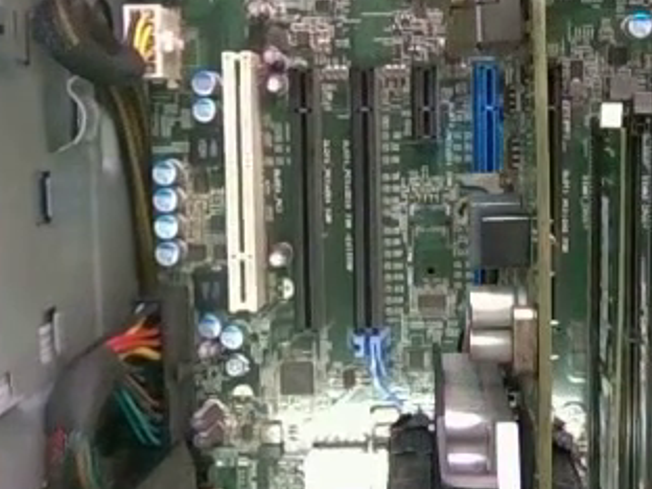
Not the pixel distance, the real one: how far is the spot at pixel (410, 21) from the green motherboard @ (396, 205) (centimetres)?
6.2 cm

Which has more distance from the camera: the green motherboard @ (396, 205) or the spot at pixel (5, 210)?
the green motherboard @ (396, 205)

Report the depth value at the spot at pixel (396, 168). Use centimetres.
27.9 cm

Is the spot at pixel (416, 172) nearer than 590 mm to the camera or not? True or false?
true

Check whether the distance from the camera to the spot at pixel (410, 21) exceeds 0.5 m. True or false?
false

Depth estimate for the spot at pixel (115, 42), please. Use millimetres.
259 mm

